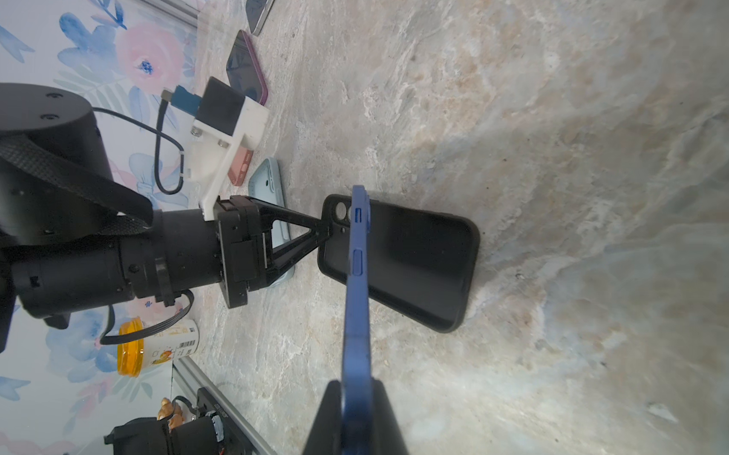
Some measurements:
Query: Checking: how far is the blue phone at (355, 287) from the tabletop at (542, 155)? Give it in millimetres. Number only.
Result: 135
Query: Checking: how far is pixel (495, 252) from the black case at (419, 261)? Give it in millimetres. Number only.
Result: 53
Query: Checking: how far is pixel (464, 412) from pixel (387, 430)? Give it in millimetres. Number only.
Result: 147
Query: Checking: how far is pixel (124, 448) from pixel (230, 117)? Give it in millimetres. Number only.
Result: 411
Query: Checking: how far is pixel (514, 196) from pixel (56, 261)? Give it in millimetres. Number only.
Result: 271
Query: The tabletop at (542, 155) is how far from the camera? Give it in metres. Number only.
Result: 0.166
